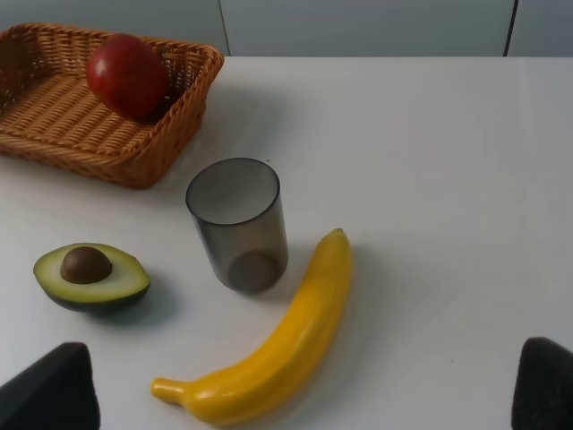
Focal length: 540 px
- the halved avocado located at (118, 288) distance (gripper tips): 31.3 cm.
